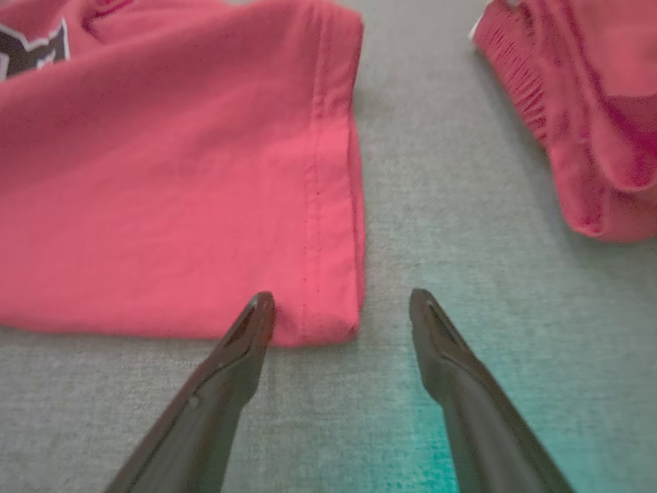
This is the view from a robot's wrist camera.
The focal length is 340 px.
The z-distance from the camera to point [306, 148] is 140 mm.
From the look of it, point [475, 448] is 60 mm from the camera.
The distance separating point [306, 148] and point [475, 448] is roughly 117 mm.
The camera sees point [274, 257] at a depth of 118 mm.
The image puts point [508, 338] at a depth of 105 mm.
